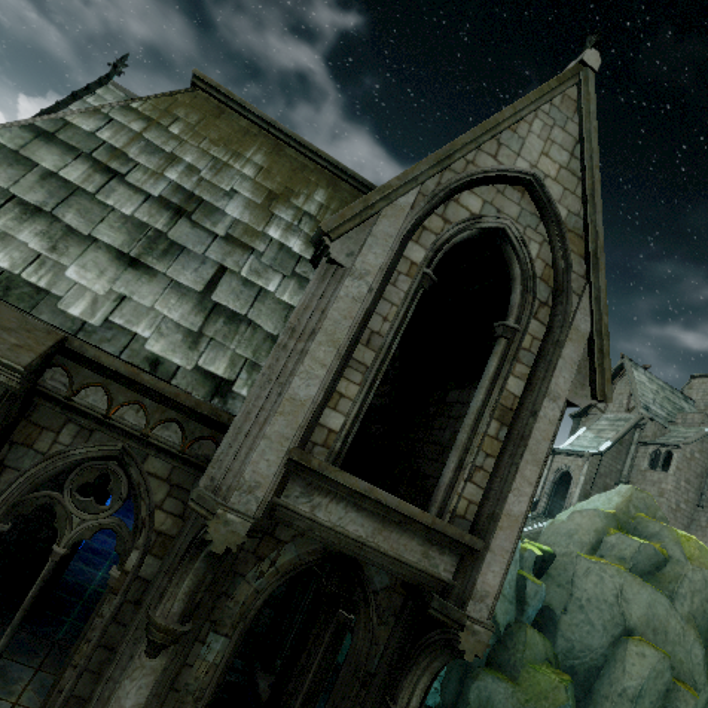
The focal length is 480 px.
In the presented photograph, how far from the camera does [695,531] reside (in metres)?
33.0

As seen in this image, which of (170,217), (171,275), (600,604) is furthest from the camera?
(600,604)

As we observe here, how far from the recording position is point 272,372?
6.65 meters

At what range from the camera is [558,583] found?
25720mm

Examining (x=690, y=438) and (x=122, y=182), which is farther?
(x=690, y=438)

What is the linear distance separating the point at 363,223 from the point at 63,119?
18.8ft

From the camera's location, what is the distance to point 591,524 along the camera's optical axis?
1049 inches

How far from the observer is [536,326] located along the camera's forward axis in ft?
25.8

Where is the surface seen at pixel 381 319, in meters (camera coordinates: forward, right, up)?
(7.11, 0.42, 0.53)

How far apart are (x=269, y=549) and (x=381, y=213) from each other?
5.38 metres

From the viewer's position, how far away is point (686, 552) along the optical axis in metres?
23.5

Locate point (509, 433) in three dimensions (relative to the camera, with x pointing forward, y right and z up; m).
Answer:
(7.47, 2.45, -1.24)

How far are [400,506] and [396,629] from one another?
2457 millimetres

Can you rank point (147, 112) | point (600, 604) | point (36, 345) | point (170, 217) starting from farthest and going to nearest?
point (600, 604), point (147, 112), point (170, 217), point (36, 345)

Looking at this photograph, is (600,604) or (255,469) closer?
(255,469)

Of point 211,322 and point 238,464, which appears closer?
point 238,464

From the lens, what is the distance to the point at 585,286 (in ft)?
26.2

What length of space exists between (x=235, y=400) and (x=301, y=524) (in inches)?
80.9

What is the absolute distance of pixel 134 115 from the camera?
9010 millimetres

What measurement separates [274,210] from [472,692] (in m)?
22.0

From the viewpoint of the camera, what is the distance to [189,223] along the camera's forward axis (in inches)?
331

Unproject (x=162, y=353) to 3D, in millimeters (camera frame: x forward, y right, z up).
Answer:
(7111, -2822, 21)

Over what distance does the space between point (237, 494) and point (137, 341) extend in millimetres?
2760
